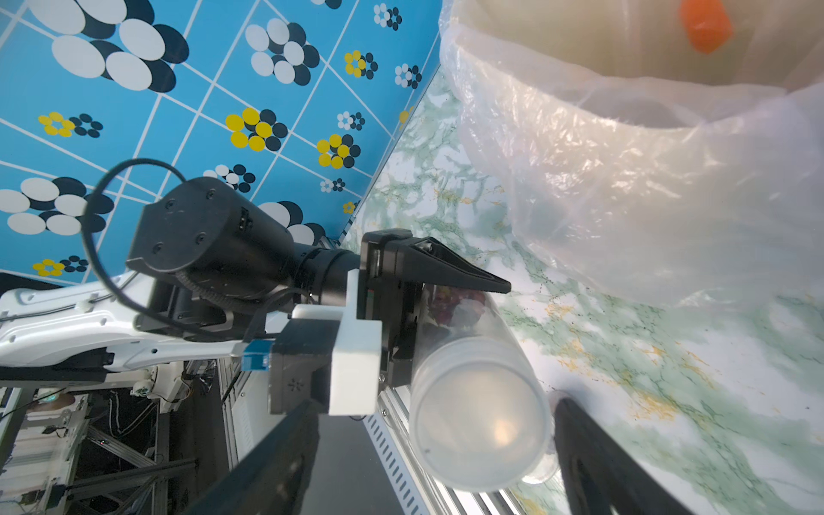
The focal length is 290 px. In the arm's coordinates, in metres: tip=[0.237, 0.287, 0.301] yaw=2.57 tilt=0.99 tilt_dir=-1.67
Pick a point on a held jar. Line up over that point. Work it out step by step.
Held jar: at (479, 402)
Going straight down, the gripper lands at: (442, 413)
Gap right in the picture ≈ 0.011 m
Gap up in the picture ≈ 0.003 m
Picture right, in the arm's axes = (cos(yaw), sin(yaw)) = (cos(2.57), sin(2.57)) = (-0.841, 0.541)
Picture up, in the arm's axes = (-sin(yaw), cos(yaw)) = (-0.541, -0.841)
Move = gap right × picture right + gap up × picture up = 0.011 × (-0.841, 0.541) + 0.003 × (-0.541, -0.841) = (-0.011, 0.003) m
New position = tip + move = (0.237, 0.287) + (-0.011, 0.003) = (0.226, 0.290) m
Distance to move = √((-0.011)² + 0.003²) = 0.011 m
Already lined up (within 0.02 m)? 0.011 < 0.02, so yes
